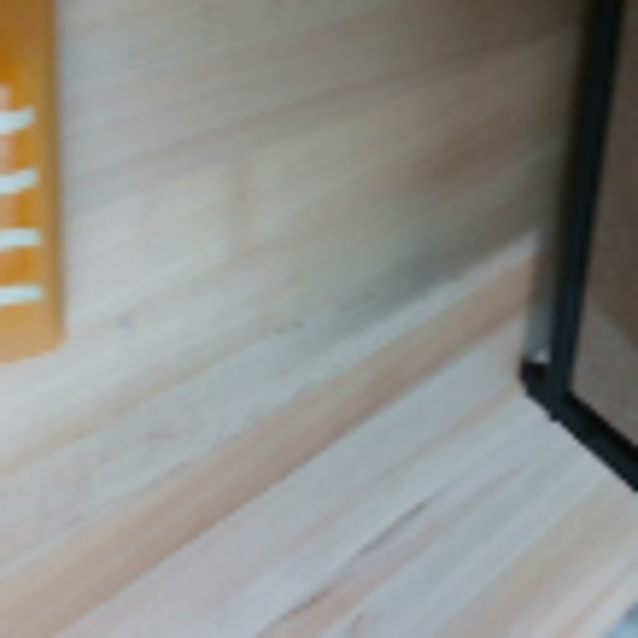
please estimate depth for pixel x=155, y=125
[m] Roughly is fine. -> 0.29 metres
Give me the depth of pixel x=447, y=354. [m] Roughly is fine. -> 0.45 metres
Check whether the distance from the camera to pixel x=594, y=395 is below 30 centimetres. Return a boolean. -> False
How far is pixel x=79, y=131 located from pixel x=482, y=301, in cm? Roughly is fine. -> 27 centimetres
